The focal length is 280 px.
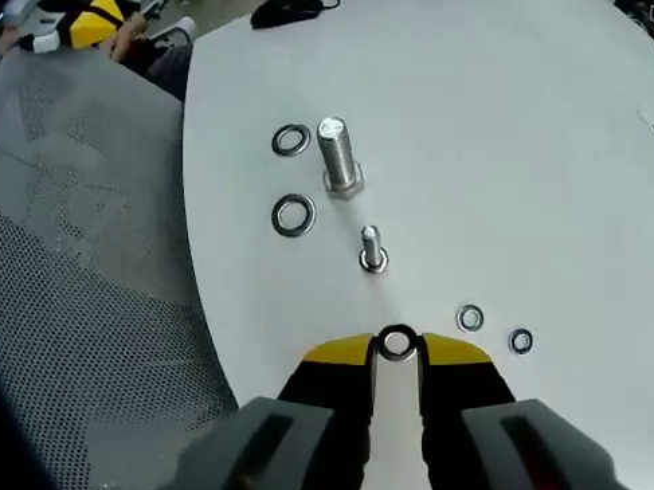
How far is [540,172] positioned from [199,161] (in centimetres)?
32.4

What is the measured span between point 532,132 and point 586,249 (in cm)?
12.5

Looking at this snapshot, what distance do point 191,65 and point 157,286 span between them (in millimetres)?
323

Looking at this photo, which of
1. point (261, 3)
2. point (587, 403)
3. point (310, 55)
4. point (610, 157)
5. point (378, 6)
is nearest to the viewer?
point (587, 403)

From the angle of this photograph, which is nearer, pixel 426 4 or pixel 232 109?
pixel 232 109

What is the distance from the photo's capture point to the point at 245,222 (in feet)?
0.745

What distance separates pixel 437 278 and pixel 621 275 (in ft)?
0.587

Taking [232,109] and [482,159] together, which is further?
[232,109]

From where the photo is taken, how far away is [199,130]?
275mm

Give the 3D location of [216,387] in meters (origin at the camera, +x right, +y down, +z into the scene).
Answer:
(-0.096, 0.117, 0.201)

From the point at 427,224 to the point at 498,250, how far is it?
58 mm

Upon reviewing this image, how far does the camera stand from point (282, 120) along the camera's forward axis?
254mm

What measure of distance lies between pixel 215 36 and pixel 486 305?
0.522 metres

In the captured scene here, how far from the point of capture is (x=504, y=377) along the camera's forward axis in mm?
154

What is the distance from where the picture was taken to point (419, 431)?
156mm

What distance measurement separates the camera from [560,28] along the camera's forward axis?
24.8cm

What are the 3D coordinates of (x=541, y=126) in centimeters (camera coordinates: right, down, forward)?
(20.7, -11.4, 20.2)

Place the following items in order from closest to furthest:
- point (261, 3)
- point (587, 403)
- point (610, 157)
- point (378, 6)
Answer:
1. point (587, 403)
2. point (610, 157)
3. point (378, 6)
4. point (261, 3)

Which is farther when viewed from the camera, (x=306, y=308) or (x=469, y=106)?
(x=469, y=106)

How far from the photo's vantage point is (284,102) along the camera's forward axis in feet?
0.859

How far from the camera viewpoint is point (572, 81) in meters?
0.212

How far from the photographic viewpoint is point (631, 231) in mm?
151

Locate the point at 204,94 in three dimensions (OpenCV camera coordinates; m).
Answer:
(-0.163, -0.177, 0.297)
